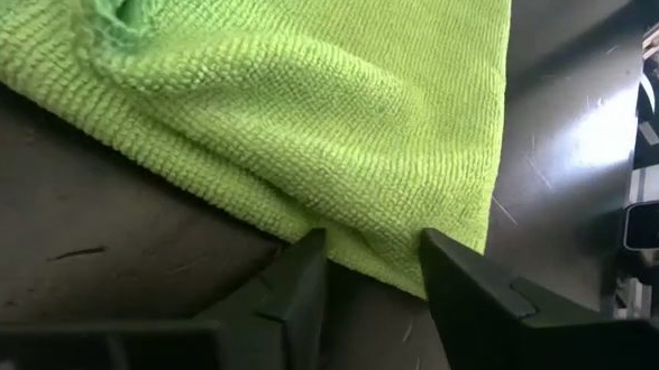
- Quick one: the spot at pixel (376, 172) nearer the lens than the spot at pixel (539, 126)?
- Yes
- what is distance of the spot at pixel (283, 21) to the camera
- 11.1 cm
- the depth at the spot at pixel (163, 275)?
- 9.1 cm
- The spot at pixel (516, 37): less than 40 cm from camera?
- Yes
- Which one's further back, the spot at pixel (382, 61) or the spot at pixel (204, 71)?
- The spot at pixel (382, 61)
